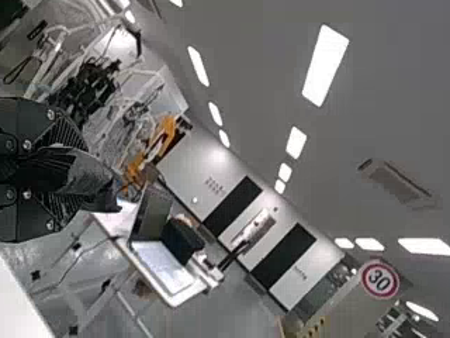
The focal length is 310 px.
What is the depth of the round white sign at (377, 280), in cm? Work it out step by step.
Physical span ≈ 46.8 cm
Edges: (362, 280), (398, 280)
Apparent span = 398 − 362 = 36 px
Depth = focal length × physical span ÷ apparent span = 310 × 46.8 ÷ 36 = 403.0 cm
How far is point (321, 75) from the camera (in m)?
3.052
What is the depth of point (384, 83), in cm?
261.3
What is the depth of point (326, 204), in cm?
678.7
